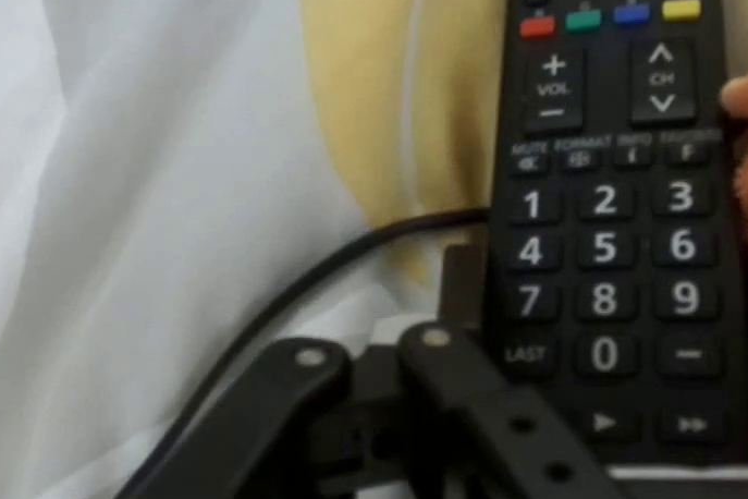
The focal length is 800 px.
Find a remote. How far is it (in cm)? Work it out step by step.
Position in the image: (614, 328)
Endpoints: (497, 151), (724, 133)
Span in pixels = √((724 - 497)² + (151 - 133)²) = 228 px
Actual span ≈ 4.7 cm
Depth = focal length · actual span / span in pixels = 800 · 4.7 / 228 = 16.5 cm
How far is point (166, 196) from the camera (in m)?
0.184
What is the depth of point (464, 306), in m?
0.138
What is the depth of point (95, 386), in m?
0.169
